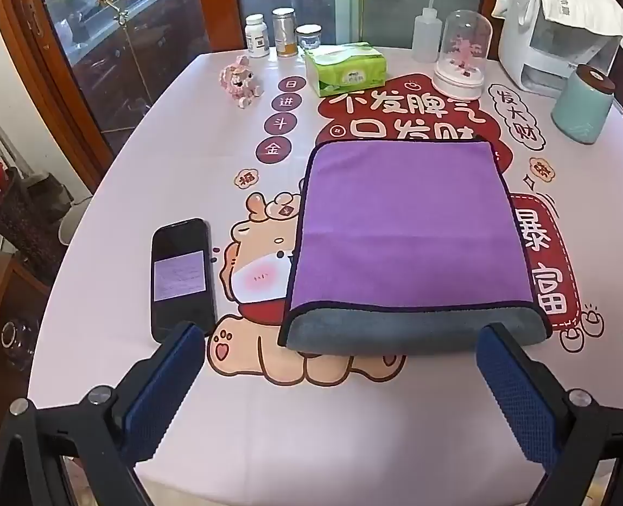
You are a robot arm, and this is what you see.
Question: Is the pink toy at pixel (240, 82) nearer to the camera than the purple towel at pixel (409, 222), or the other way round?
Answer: The purple towel

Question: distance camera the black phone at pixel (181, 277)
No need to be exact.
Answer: 382 mm

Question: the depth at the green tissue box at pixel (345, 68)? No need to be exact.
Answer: 527 mm

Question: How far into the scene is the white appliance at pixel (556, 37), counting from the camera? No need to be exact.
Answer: 444 mm

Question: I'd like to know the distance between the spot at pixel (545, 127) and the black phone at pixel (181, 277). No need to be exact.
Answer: 681 mm

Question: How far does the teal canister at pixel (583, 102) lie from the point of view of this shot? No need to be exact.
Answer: 413 mm

